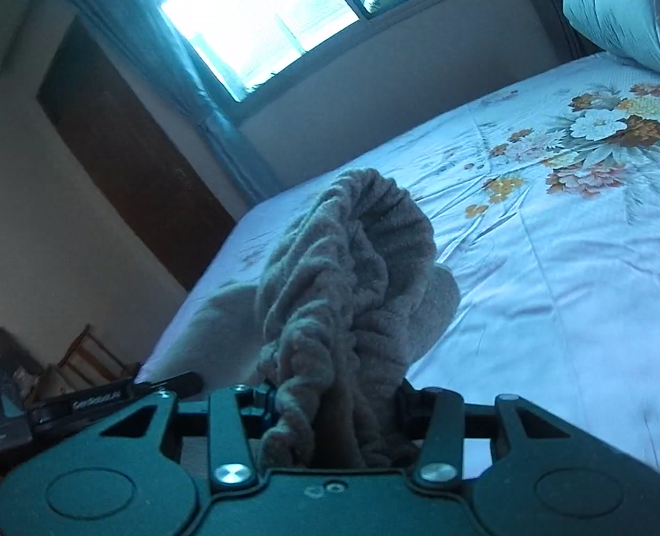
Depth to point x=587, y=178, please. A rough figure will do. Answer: about 0.4 meters
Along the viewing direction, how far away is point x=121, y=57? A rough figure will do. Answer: about 1.5 meters
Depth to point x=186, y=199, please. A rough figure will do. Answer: about 2.0 meters
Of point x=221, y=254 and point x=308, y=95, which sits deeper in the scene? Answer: point x=308, y=95
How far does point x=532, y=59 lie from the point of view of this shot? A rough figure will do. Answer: about 1.1 meters
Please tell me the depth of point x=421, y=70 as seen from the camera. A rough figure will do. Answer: about 1.3 meters
